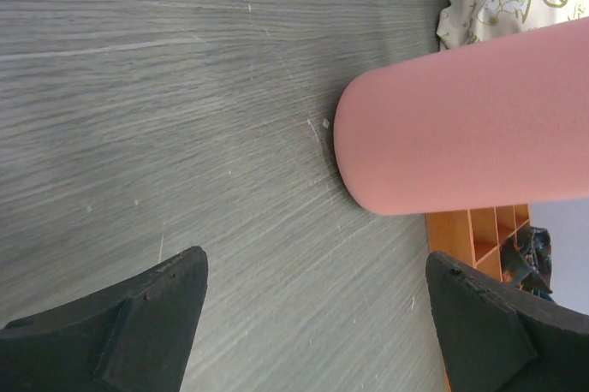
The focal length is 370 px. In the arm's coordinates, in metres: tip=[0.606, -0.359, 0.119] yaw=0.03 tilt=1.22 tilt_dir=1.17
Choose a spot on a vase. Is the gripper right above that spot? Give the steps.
Vase: at (515, 120)
Spot straight below the gripper: (205, 255)
Offset right in the picture ≈ 0.109 m
Offset up in the picture ≈ 0.074 m
Picture right, in the arm's axes = (cos(yaw), sin(yaw)) = (cos(0.03), sin(0.03)) = (1.000, 0.030)
Picture up, in the arm's axes = (-sin(yaw), cos(yaw)) = (-0.030, 1.000)
Move = offset right × picture right + offset up × picture up = 0.109 × (1.000, 0.030) + 0.074 × (-0.030, 1.000) = (0.107, 0.077) m
New position = tip + move = (0.606, -0.359) + (0.107, 0.077) = (0.713, -0.282) m
Distance to move = √(0.107² + 0.077²) = 0.132 m
Lined up (within 0.02 m)? 0.132 ≥ 0.02, so no
